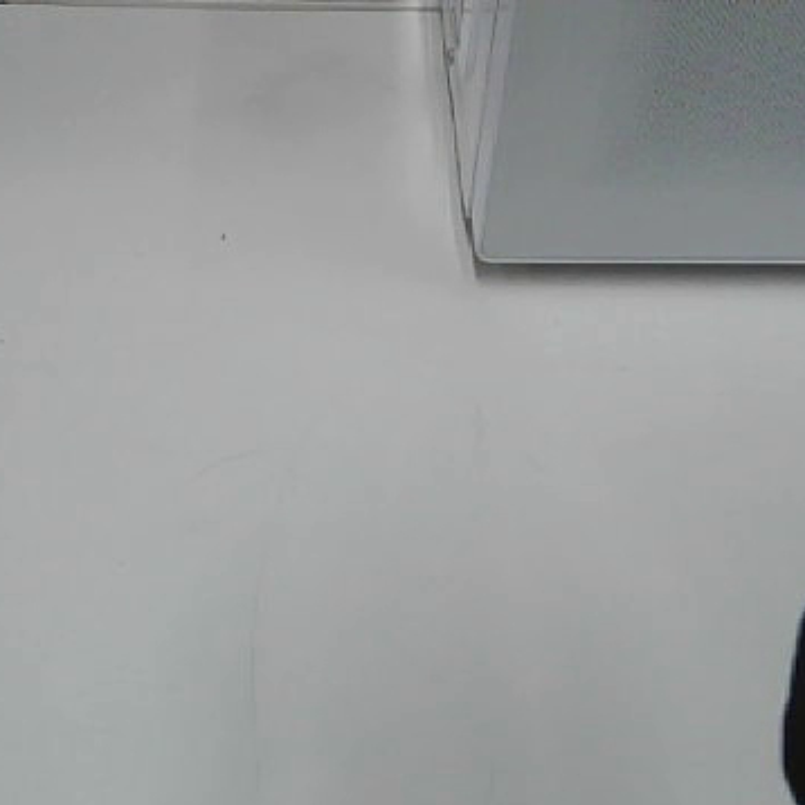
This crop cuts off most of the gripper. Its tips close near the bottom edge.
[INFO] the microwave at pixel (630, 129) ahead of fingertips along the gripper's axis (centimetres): 39.3
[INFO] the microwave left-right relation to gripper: right
